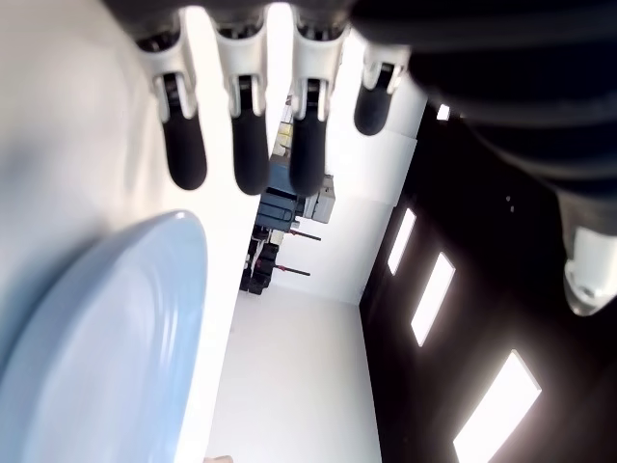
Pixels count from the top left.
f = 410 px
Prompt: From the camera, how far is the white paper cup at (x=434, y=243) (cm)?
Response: No white paper cup visible.

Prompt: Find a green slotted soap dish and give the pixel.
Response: Green slotted soap dish not found.

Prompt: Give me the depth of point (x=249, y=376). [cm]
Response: About 389.0 cm.

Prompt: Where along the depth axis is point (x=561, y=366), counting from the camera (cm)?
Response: About 217.4 cm.

